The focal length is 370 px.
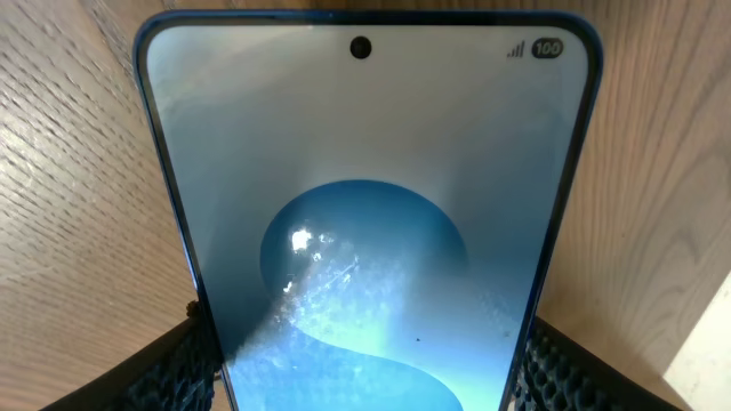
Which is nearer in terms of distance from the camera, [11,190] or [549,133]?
[549,133]

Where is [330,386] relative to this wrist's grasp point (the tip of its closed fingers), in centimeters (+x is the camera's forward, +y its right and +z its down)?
(0.2, -0.9, 1.4)

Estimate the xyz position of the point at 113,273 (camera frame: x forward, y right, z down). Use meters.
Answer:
(0.155, -0.108, 0.029)

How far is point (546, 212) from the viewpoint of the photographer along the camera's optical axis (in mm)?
71

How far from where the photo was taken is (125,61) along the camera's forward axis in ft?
0.352

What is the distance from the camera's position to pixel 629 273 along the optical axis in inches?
13.38

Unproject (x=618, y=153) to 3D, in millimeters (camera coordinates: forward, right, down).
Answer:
(212, 144, -30)

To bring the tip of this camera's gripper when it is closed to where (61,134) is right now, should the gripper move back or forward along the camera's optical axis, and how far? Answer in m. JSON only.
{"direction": "forward", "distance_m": 0.019}

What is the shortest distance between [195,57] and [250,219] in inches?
1.22

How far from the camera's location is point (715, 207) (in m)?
0.303

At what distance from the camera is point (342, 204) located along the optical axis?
7.2 cm

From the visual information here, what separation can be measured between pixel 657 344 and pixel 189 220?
2.394 ft

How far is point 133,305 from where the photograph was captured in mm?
170

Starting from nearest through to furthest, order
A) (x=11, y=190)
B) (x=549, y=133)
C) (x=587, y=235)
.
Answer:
(x=549, y=133) → (x=11, y=190) → (x=587, y=235)

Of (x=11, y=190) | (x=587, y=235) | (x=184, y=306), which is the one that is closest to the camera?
(x=11, y=190)

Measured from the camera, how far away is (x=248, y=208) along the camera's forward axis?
7.4 centimetres

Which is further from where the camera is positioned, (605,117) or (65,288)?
(605,117)

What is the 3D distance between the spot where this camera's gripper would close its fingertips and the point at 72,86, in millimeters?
111

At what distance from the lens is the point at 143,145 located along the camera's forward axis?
0.409 feet

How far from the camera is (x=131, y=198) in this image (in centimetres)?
13.6

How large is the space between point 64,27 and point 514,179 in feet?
0.394

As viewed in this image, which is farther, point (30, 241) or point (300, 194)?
point (30, 241)

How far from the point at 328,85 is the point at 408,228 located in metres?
0.031

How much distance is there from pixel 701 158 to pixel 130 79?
1.060ft

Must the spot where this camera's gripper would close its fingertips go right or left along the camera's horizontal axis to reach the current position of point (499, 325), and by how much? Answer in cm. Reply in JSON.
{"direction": "right", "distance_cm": 3.1}

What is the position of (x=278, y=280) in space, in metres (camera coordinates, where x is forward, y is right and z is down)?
(0.081, -0.020, 0.016)

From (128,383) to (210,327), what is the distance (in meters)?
0.027
